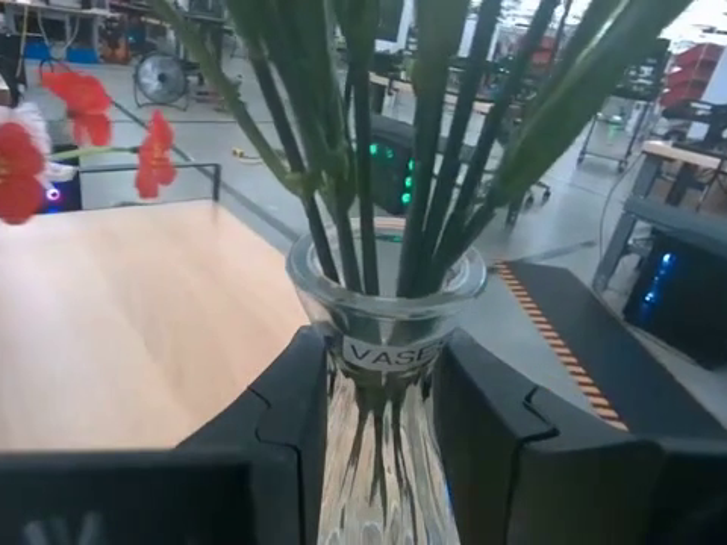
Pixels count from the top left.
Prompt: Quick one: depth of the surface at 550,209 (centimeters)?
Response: 395

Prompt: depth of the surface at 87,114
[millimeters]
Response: 214

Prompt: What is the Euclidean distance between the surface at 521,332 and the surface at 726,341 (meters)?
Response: 0.94

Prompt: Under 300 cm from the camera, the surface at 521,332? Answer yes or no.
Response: yes

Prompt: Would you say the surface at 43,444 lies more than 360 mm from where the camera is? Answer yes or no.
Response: no

